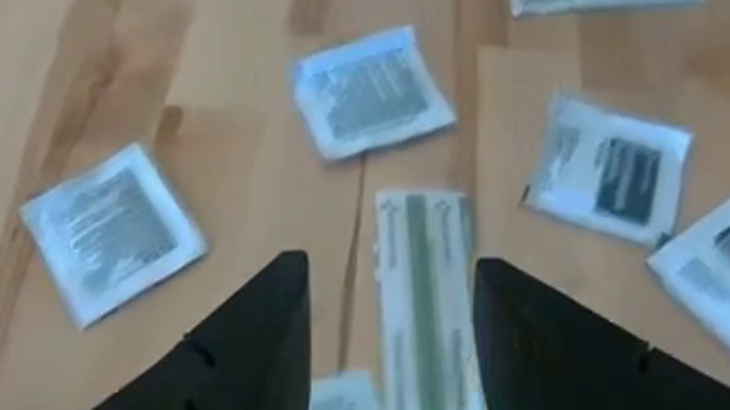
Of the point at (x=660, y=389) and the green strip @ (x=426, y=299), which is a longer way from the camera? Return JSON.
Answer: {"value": "green strip @ (x=426, y=299)"}
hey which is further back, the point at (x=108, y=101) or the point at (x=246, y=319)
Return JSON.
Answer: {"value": "point at (x=108, y=101)"}
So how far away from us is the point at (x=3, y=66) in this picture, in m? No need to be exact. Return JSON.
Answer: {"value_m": 0.31}
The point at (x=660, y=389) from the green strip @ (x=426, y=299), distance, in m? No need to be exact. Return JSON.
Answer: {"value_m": 0.19}
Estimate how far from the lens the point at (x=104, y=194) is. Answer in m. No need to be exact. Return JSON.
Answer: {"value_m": 0.27}
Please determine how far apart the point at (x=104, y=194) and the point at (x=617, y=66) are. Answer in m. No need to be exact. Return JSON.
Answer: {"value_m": 0.22}
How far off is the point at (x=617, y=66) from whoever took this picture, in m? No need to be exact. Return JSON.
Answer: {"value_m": 0.31}
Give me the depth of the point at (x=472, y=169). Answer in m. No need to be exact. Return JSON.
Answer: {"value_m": 0.28}
